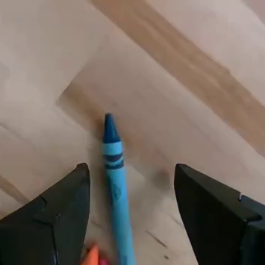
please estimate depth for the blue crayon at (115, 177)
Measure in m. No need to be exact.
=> That's 0.11 m.
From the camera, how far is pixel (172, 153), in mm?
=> 116 mm from the camera.
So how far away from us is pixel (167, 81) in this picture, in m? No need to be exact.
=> It's 0.11 m away.
